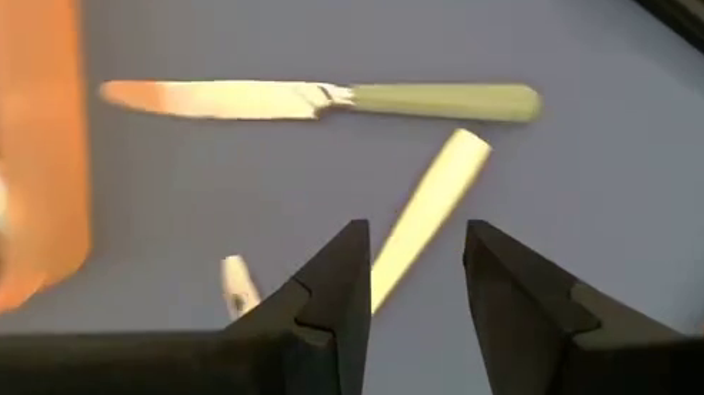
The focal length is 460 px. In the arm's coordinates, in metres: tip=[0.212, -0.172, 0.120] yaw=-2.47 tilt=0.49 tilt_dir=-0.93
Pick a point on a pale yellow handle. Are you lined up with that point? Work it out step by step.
Pale yellow handle: at (427, 216)
Spot straight below the gripper: (388, 240)
Offset right in the picture ~ 0.019 m
Offset up in the picture ~ 0.012 m
Picture right, in the arm's axes = (cos(yaw), sin(yaw)) = (cos(-2.47), sin(-2.47)) = (-0.783, -0.622)
Picture up, in the arm's axes = (-sin(yaw), cos(yaw)) = (0.622, -0.783)
Move = offset right * picture right + offset up * picture up = 0.019 * (-0.783, -0.622) + 0.012 * (0.622, -0.783) = (-0.007, -0.021) m
Goal = tip + move = (0.212, -0.172) + (-0.007, -0.021) = (0.205, -0.193) m
Length of the move = sqrt((-0.007)**2 + (-0.021)**2) = 0.022 m
Lined up (within 0.02 m)? 0.022 >= 0.02, so no
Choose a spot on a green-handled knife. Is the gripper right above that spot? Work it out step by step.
Green-handled knife: at (332, 99)
Spot straight below the gripper: (388, 240)
Offset right in the picture ~ -0.029 m
Offset up in the picture ~ 0.071 m
Picture right, in the arm's axes = (cos(yaw), sin(yaw)) = (cos(-2.47), sin(-2.47)) = (-0.783, -0.622)
Picture up, in the arm's axes = (-sin(yaw), cos(yaw)) = (0.622, -0.783)
Move = offset right * picture right + offset up * picture up = -0.029 * (-0.783, -0.622) + 0.071 * (0.622, -0.783) = (0.067, -0.038) m
Goal = tip + move = (0.212, -0.172) + (0.067, -0.038) = (0.279, -0.210) m
Length of the move = sqrt(0.067**2 + (-0.038)**2) = 0.077 m
Lined up (within 0.02 m)? 0.077 >= 0.02, so no
